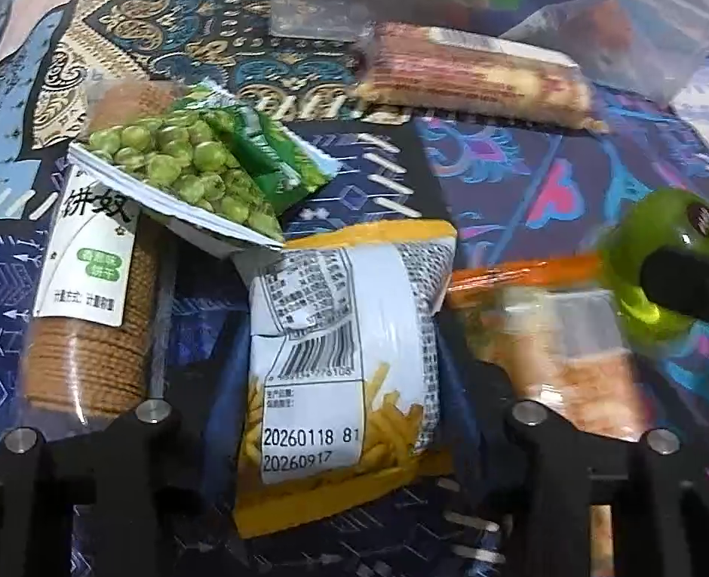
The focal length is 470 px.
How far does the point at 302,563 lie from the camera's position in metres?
0.102

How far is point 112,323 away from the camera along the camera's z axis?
0.101 meters

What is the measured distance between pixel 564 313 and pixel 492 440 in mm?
57

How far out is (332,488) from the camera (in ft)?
0.342

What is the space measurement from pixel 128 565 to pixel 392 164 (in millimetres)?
146

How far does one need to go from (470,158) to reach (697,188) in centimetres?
13.8

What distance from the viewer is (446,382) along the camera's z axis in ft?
0.318

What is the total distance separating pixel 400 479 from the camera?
0.360 ft

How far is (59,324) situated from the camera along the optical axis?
0.318 ft

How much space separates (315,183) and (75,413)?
0.096 meters

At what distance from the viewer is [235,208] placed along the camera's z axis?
110mm

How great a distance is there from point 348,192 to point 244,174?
0.044m

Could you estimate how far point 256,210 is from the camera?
0.117 m

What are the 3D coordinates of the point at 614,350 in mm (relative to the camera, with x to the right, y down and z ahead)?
(71, 20, 113)

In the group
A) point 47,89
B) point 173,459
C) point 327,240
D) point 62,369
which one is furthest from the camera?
point 47,89

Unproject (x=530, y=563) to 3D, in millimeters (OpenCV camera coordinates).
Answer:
(23, 38, 52)

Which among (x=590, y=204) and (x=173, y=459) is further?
(x=590, y=204)

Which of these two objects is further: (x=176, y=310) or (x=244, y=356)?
(x=176, y=310)

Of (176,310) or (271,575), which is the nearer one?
(271,575)

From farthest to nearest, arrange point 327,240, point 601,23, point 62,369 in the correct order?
point 601,23 → point 327,240 → point 62,369

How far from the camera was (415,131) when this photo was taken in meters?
0.172

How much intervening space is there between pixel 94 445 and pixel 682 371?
0.594ft

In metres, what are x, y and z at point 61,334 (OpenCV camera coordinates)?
(-0.070, 0.014, 0.096)
